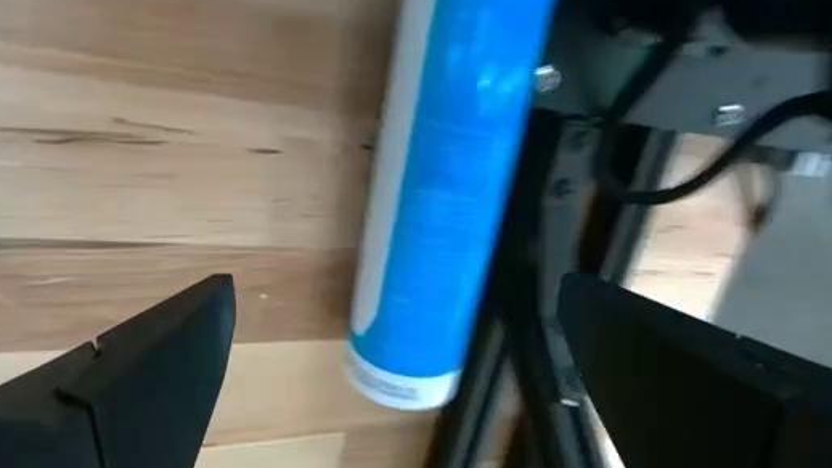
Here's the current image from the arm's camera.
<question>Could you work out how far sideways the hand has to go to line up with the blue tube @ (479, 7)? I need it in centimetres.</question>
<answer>right by 2.5 centimetres</answer>
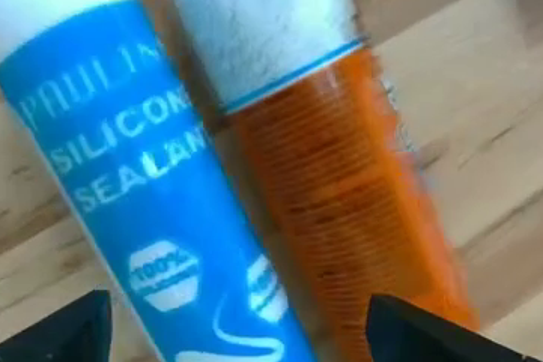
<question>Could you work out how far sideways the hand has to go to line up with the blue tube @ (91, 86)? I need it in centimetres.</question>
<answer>left by 3.6 centimetres</answer>
